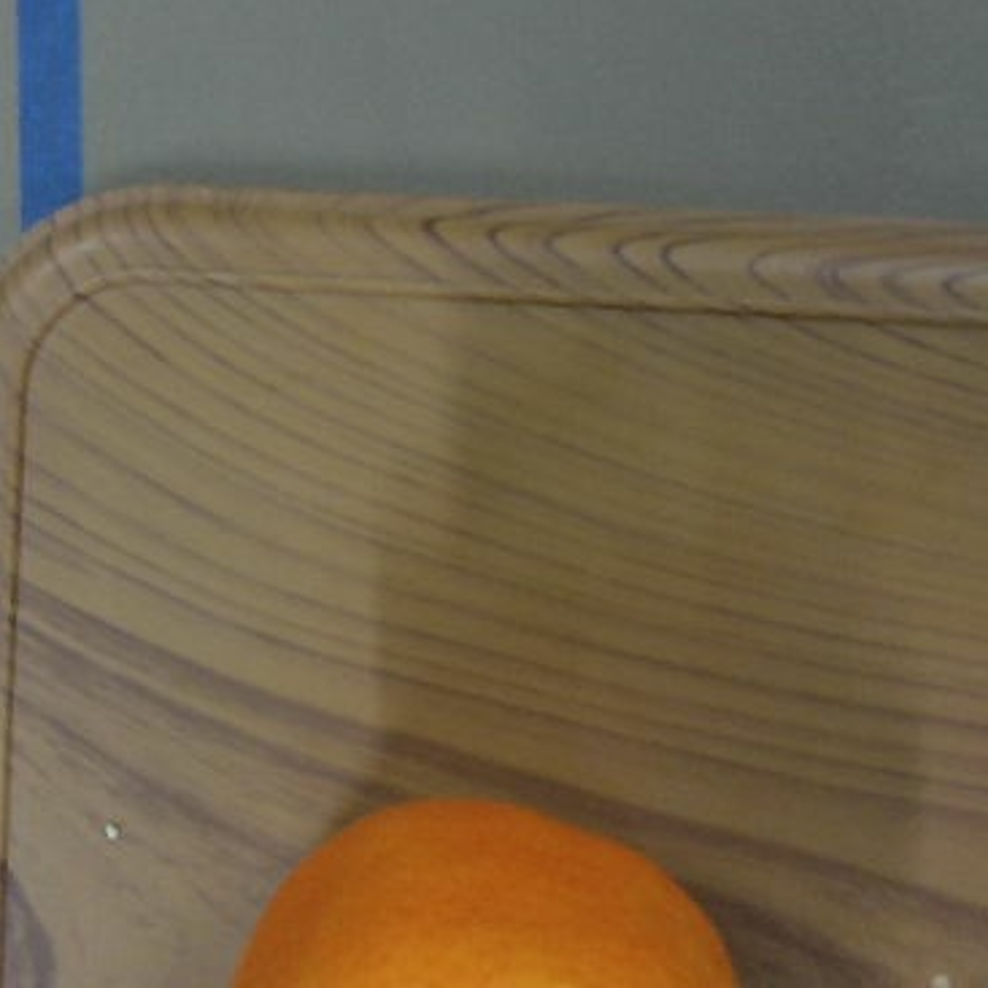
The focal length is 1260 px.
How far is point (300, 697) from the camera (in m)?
0.184
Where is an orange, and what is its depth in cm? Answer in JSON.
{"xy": [435, 892], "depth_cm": 15.1}
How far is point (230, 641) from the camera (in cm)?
18.5
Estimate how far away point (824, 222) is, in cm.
18.5
